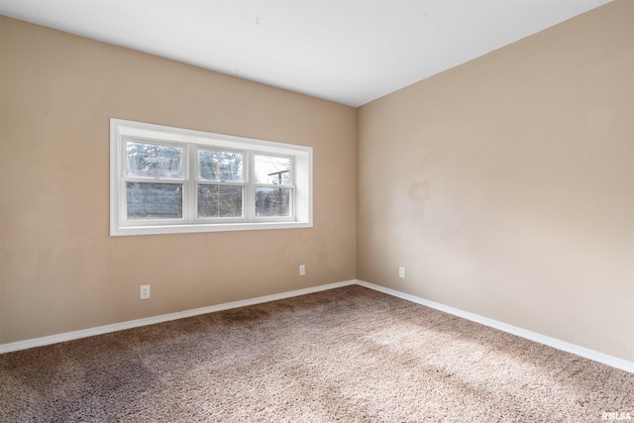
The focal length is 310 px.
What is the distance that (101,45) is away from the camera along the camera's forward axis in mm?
2580

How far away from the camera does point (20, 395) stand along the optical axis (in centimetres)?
173

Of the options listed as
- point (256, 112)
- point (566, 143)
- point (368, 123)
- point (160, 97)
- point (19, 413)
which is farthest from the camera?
point (368, 123)

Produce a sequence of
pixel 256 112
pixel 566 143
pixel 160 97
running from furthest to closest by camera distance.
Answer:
pixel 256 112, pixel 160 97, pixel 566 143

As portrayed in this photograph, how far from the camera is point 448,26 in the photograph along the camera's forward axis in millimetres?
2367

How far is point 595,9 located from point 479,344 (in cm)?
256

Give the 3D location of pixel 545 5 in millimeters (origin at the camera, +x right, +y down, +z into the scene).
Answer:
(1588, -1433, 2131)

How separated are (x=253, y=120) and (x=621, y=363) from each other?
3661 millimetres

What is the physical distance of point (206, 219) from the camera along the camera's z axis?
331cm

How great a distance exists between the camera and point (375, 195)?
397 centimetres

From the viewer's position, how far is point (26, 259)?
91.0 inches

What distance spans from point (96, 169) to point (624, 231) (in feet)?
13.0

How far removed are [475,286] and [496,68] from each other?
1.99 m

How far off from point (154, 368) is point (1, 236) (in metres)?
1.50

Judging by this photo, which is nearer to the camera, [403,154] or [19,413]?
[19,413]

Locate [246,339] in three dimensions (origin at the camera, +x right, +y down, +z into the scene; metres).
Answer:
(-0.58, 1.04, 2.50)

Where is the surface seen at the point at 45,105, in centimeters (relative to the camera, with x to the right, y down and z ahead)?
(-210, -82, 237)

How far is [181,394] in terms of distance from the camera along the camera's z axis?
1.76 metres

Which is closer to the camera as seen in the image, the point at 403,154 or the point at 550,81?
the point at 550,81

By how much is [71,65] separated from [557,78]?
3.81 m

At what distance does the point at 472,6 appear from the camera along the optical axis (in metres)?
2.14

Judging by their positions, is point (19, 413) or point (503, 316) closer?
point (19, 413)

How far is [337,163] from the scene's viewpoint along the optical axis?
4098 millimetres
